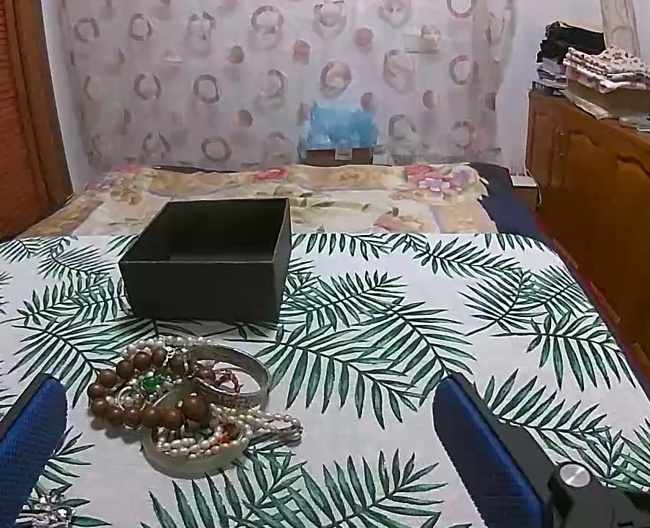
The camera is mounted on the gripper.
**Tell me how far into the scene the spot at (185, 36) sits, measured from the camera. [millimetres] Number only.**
1954

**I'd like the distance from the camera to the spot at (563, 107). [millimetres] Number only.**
1724

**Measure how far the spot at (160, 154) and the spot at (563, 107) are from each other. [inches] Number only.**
79.7

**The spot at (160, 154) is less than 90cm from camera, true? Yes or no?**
No

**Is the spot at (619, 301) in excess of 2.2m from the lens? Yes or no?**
No

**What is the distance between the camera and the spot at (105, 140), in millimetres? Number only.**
2214

